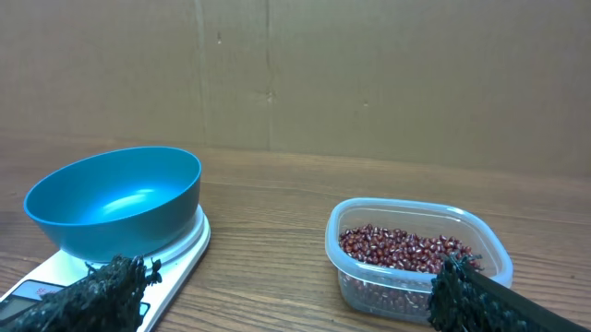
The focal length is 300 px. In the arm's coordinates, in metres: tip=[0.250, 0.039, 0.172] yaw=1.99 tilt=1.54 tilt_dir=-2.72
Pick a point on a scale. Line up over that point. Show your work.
Scale: pixel (62, 270)
Where the gripper would land: below the picture
Error right in the picture ≈ -0.237 m
Error up in the picture ≈ 0.155 m
Picture right, in the arm's axes = (cos(yaw), sin(yaw)) = (cos(1.99), sin(1.99)) = (-0.407, 0.913)
Picture up, in the arm's axes = (-sin(yaw), cos(yaw)) = (-0.913, -0.407)
Move = error right · picture right + error up · picture up = -0.237 · (-0.407, 0.913) + 0.155 · (-0.913, -0.407) = (-0.045, -0.279) m
Goal = tip + move = (0.250, 0.039) + (-0.045, -0.279) = (0.205, -0.240) m
Distance to move = √((-0.045)² + (-0.279)²) = 0.283 m
Lined up to begin with (within 0.02 m)? 0.283 ≥ 0.02, so no
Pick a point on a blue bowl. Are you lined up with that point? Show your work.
Blue bowl: pixel (112, 207)
Where the gripper would land: below the picture
Error right in the picture ≈ -0.228 m
Error up in the picture ≈ 0.242 m
Picture right, in the arm's axes = (cos(yaw), sin(yaw)) = (cos(1.99), sin(1.99)) = (-0.407, 0.913)
Picture up, in the arm's axes = (-sin(yaw), cos(yaw)) = (-0.913, -0.407)
Move = error right · picture right + error up · picture up = -0.228 · (-0.407, 0.913) + 0.242 · (-0.913, -0.407) = (-0.128, -0.307) m
Goal = tip + move = (0.250, 0.039) + (-0.128, -0.307) = (0.122, -0.268) m
Distance to move = √((-0.128)² + (-0.307)²) = 0.333 m
Lined up (within 0.02 m)? 0.333 ≥ 0.02, so no
